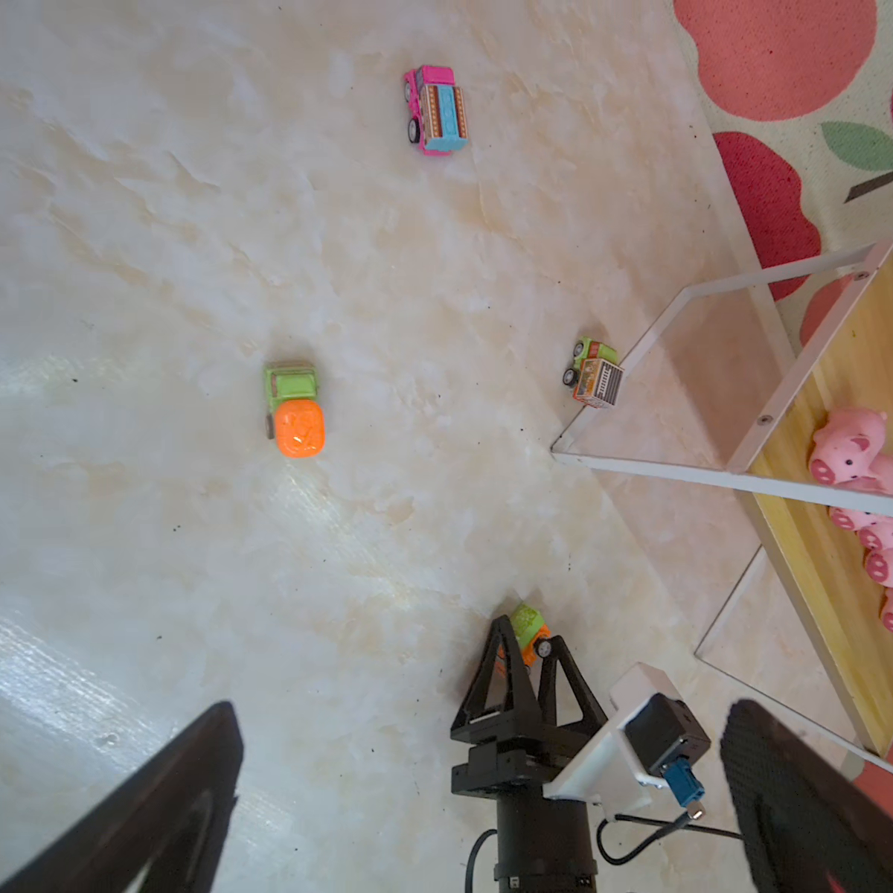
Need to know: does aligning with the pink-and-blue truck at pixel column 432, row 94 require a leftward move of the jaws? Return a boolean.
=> True
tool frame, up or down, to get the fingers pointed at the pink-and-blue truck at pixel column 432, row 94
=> Up.
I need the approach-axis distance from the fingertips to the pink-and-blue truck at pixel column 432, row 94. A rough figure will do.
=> 29cm.
